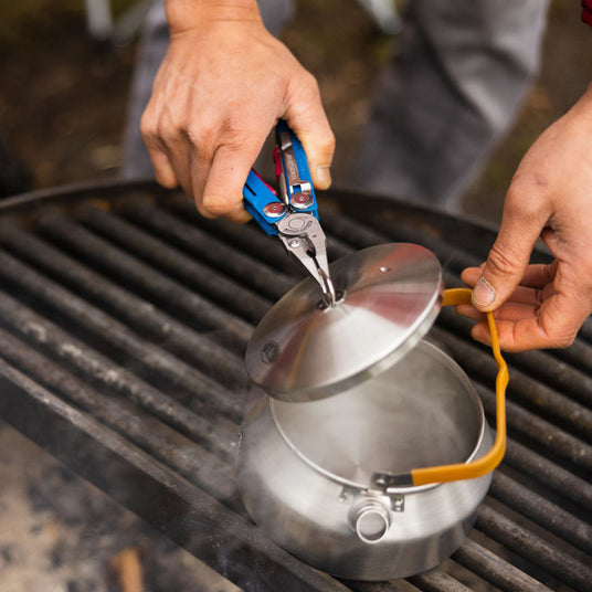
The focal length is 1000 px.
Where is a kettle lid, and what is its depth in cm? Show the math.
Pixel: (349, 325)
Edge pixels: (254, 382), (440, 265)
Apparent span = √((440 - 254)² + (382 - 265)²) = 220 px
Real span ≈ 11.8 cm
Depth = focal length × real span / apparent span = 1000 × 11.8 / 220 = 53.6 cm
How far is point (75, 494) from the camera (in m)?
0.73
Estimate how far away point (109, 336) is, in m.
0.72
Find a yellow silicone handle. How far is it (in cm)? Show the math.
Pixel: (499, 439)
Edge pixels: (464, 478), (471, 291)
Apparent span = √((471 - 464)² + (478 - 291)²) = 187 px
Real span ≈ 9.8 cm
Depth = focal length × real span / apparent span = 1000 × 9.8 / 187 = 52.4 cm
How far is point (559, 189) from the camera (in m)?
0.58
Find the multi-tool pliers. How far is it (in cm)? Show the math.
Pixel: (292, 208)
Edge pixels: (278, 122), (327, 303)
Apparent span = √((327 - 278)² + (303 - 122)²) = 188 px
Real span ≈ 11.6 cm
Depth = focal length × real span / apparent span = 1000 × 11.6 / 188 = 61.7 cm
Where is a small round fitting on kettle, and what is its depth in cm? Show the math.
Pixel: (370, 520)
Edge pixels: (365, 498), (376, 541)
Apparent span = √((376 - 365)² + (541 - 498)²) = 44 px
Real span ≈ 2.4 cm
Depth = focal length × real span / apparent span = 1000 × 2.4 / 44 = 54.5 cm
